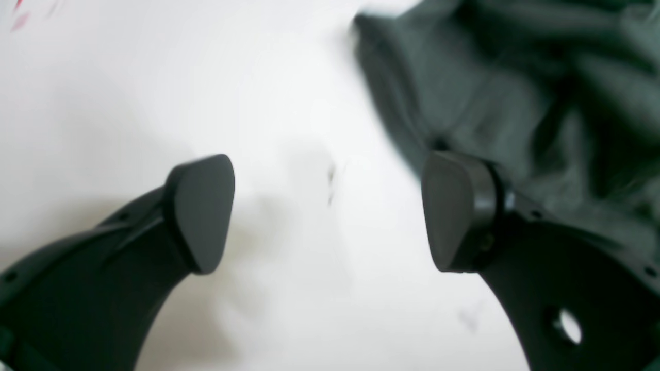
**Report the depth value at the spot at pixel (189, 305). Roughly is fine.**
18cm

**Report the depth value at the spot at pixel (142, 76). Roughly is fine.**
21cm

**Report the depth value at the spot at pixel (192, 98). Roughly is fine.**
20cm

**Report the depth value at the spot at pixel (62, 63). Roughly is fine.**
22cm

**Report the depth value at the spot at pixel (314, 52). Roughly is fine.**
21cm

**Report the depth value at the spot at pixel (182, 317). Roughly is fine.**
18cm

